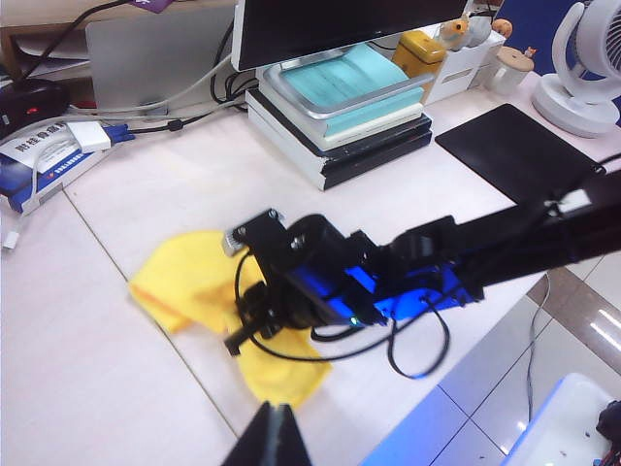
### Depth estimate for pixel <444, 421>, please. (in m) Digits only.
1.342

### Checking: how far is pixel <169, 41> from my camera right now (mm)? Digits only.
659

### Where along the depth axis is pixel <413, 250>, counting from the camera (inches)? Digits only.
14.2

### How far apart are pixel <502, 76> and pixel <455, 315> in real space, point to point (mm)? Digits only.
709

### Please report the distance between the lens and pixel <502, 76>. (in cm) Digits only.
105.8

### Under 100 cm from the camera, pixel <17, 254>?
Yes.

